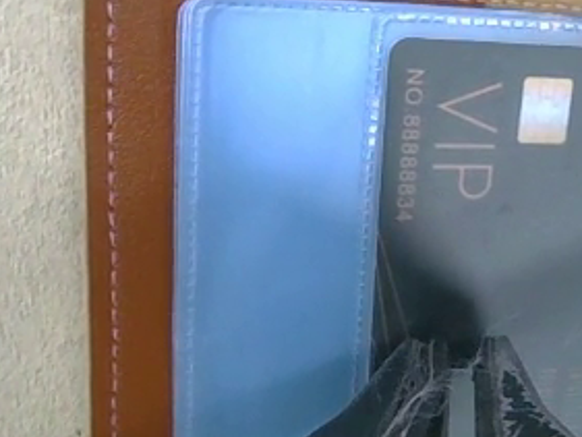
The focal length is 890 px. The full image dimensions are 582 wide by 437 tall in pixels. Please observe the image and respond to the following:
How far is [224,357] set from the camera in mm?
151

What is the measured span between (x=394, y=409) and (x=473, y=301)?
50 mm

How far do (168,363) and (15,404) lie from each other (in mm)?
23

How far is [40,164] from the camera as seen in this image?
140 millimetres

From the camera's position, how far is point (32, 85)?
0.136m

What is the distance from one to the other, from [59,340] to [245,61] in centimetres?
5.2

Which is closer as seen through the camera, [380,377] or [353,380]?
[380,377]

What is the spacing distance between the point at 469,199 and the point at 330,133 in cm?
2.6

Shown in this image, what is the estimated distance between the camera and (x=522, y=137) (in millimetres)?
145

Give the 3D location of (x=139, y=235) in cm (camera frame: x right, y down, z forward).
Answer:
(-2.2, 0.2, 14.4)

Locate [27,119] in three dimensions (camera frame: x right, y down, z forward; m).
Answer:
(-0.036, -0.014, 0.138)

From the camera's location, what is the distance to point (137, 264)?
14.6 cm

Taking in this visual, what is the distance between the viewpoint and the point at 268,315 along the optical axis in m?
0.150

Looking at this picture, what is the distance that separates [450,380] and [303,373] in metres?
0.025

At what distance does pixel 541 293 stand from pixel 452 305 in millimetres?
16

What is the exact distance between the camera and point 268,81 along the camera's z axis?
140mm

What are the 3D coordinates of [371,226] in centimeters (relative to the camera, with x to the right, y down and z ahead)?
(1.4, 0.1, 14.8)

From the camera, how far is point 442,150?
5.71 inches

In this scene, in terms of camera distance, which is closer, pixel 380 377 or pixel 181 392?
pixel 380 377

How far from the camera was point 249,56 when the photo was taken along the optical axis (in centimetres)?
13.8
